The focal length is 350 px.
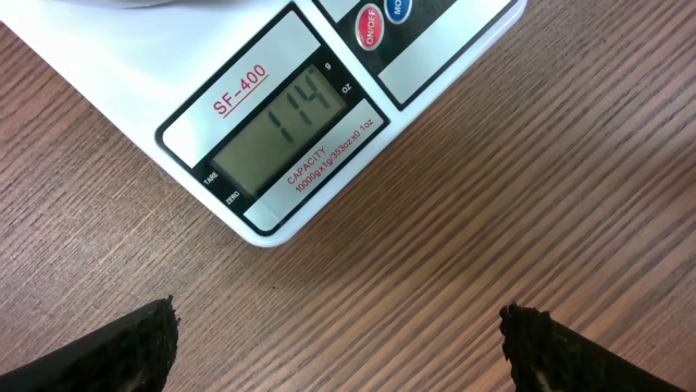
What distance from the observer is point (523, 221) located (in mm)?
173

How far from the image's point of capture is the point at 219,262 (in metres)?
0.155

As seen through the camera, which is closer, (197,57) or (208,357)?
(197,57)

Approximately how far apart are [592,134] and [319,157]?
0.135 metres

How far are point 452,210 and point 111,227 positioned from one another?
0.149m

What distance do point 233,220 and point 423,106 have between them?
0.283ft

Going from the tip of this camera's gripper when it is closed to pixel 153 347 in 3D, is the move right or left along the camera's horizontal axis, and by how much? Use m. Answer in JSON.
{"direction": "left", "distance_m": 0.047}

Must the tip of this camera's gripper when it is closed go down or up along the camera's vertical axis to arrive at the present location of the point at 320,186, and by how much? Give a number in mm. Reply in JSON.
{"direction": "up", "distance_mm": 38}

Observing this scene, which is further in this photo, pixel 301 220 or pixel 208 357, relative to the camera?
pixel 208 357

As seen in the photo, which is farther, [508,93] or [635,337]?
[635,337]

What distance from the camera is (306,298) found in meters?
0.163

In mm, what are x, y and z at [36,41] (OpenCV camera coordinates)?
(-99, -49, 110)

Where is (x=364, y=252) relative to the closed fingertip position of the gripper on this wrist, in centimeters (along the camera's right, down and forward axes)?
(0.8, -0.8, 6.9)

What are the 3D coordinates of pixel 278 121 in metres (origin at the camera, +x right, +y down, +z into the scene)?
(-0.026, -0.028, 0.129)

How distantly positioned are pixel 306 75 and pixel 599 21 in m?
0.140

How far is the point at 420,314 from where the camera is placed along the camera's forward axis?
6.82 inches

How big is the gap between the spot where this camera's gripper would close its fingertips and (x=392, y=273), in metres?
0.075

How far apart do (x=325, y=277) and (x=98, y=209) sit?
9.9cm

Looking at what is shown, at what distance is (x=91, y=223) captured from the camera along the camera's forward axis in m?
0.144

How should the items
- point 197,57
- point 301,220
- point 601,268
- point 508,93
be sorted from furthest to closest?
1. point 601,268
2. point 508,93
3. point 301,220
4. point 197,57

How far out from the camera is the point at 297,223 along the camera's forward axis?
0.140 metres

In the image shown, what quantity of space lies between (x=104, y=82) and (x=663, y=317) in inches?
11.36

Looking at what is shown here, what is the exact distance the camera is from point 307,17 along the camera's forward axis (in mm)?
123

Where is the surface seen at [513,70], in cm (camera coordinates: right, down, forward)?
(7.4, -5.7, 15.9)

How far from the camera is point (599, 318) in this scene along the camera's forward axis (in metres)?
0.190

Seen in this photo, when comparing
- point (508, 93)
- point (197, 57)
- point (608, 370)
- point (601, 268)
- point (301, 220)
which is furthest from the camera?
point (601, 268)

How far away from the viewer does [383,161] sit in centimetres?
15.8
